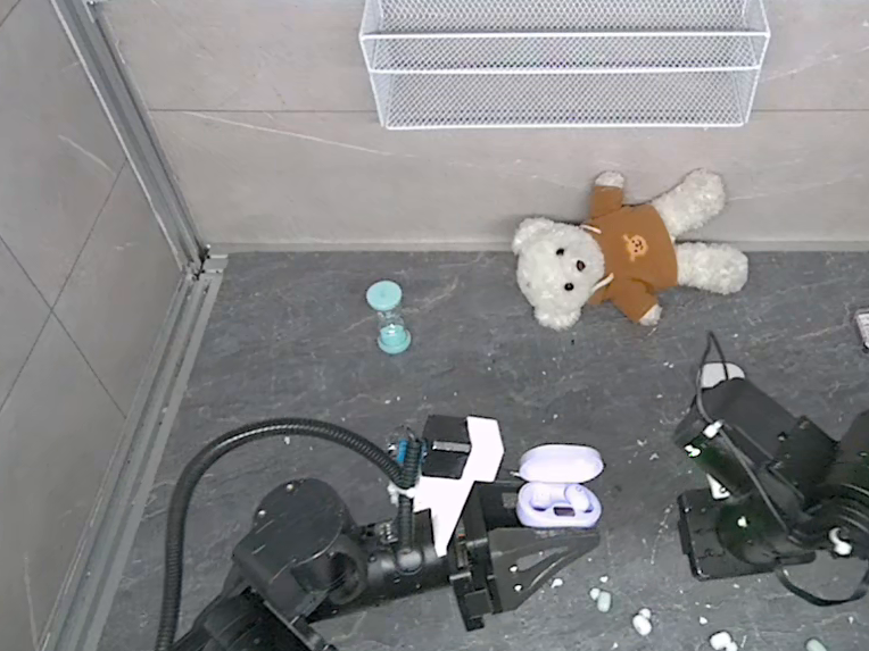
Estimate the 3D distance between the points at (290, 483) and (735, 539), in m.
0.316
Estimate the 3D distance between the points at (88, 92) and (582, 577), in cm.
83.0
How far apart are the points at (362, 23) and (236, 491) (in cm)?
55.5
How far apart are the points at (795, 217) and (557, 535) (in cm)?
81.7
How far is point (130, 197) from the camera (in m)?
1.111
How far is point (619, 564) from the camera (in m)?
0.924
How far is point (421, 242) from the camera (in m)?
1.264
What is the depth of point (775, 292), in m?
1.187
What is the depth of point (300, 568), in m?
0.491
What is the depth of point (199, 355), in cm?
111.4
